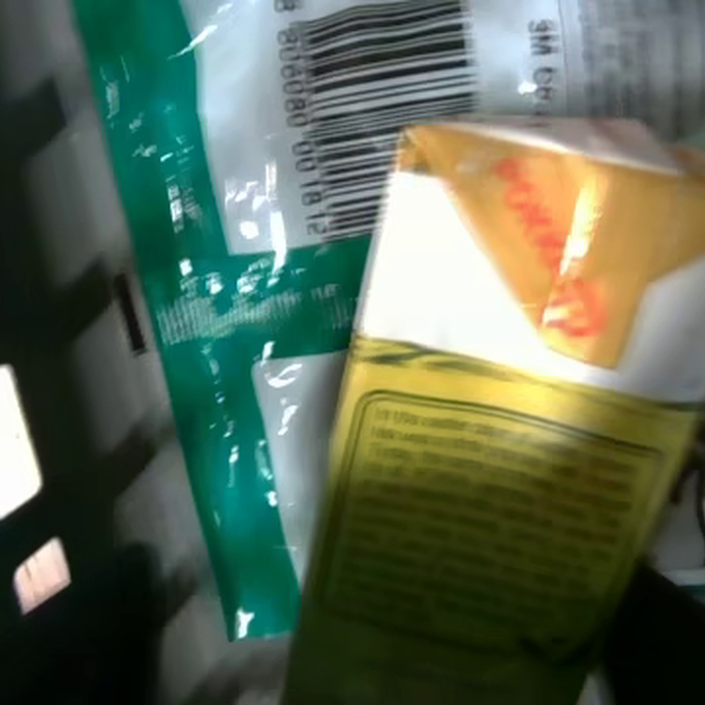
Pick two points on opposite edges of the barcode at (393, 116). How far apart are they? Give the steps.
Real size ≈ 2.8 cm
Edge pixels: (305, 128), (474, 105)
Size in the image = √((474 - 305)² + (128 - 105)²) = 171 px
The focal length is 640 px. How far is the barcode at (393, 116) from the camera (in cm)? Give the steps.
Distance from the camera = focal length · real size / size in the image = 640 · 2.8 / 171 = 10.5 cm
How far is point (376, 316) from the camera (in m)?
0.065
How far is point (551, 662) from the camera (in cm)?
7.4
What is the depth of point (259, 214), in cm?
11.0
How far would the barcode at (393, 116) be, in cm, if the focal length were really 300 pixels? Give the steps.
Distance from the camera = focal length · real size / size in the image = 300 · 2.8 / 171 = 4.9 cm
